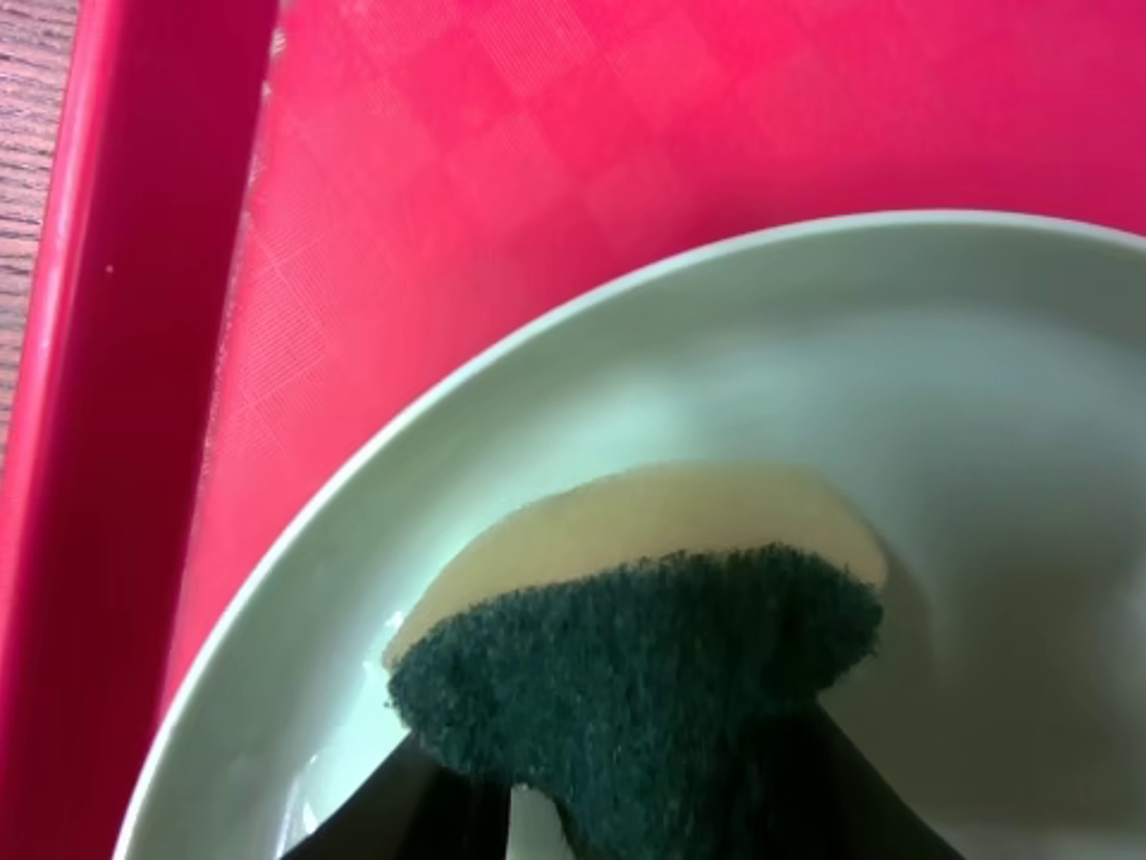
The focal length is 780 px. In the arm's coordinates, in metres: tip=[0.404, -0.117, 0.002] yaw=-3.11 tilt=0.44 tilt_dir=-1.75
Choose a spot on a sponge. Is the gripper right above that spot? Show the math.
Sponge: at (626, 636)
Where the gripper would land: (623, 707)
Offset right in the picture ≈ -0.002 m
Offset up in the picture ≈ 0.015 m
Picture right, in the arm's axes = (cos(yaw), sin(yaw)) = (cos(-3.11), sin(-3.11)) = (-1.000, -0.032)
Picture up, in the arm's axes = (-sin(yaw), cos(yaw)) = (0.032, -1.000)
Move = offset right * picture right + offset up * picture up = -0.002 * (-1.000, -0.032) + 0.015 * (0.032, -1.000) = (0.002, -0.015) m
Goal = tip + move = (0.404, -0.117) + (0.002, -0.015) = (0.406, -0.132) m
Length of the move = sqrt(0.002^2 + (-0.015)^2) = 0.015 m
Lined up (within 0.02 m)? 0.015 < 0.02, so yes
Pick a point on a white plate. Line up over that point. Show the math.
White plate: at (1099, 428)
Where the gripper would land: (623, 707)
Offset right in the picture ≈ 0.064 m
Offset up in the picture ≈ 0.035 m
Picture right, in the arm's axes = (cos(yaw), sin(yaw)) = (cos(-3.11), sin(-3.11)) = (-1.000, -0.032)
Picture up, in the arm's axes = (-sin(yaw), cos(yaw)) = (0.032, -1.000)
Move = offset right * picture right + offset up * picture up = 0.064 * (-1.000, -0.032) + 0.035 * (0.032, -1.000) = (-0.063, -0.037) m
Goal = tip + move = (0.404, -0.117) + (-0.063, -0.037) = (0.341, -0.154) m
Length of the move = sqrt((-0.063)^2 + (-0.037)^2) = 0.073 m
Already lined up (within 0.02 m)? 0.073 >= 0.02, so no
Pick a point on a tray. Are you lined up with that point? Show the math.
Tray: at (512, 144)
Where the gripper would land: (623, 707)
Offset right in the picture ≈ -0.015 m
Offset up in the picture ≈ 0.071 m
Picture right, in the arm's axes = (cos(yaw), sin(yaw)) = (cos(-3.11), sin(-3.11)) = (-1.000, -0.032)
Picture up, in the arm's axes = (-sin(yaw), cos(yaw)) = (0.032, -1.000)
Move = offset right * picture right + offset up * picture up = -0.015 * (-1.000, -0.032) + 0.071 * (0.032, -1.000) = (0.017, -0.071) m
Goal = tip + move = (0.404, -0.117) + (0.017, -0.071) = (0.421, -0.188) m
Length of the move = sqrt(0.017^2 + (-0.071)^2) = 0.073 m
Lined up (within 0.02 m)? 0.073 >= 0.02, so no
